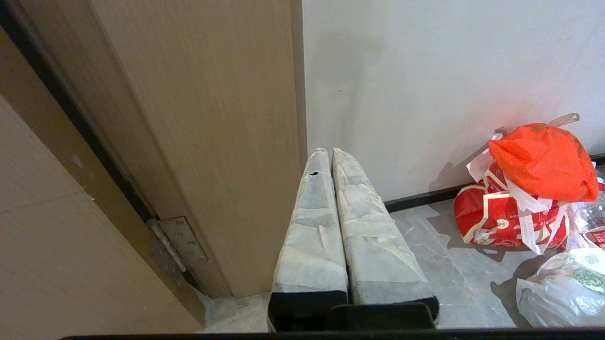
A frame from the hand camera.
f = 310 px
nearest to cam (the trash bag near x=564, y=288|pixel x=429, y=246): The trash bag near x=564, y=288
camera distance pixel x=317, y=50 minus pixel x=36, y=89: 220 mm
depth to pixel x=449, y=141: 759 mm
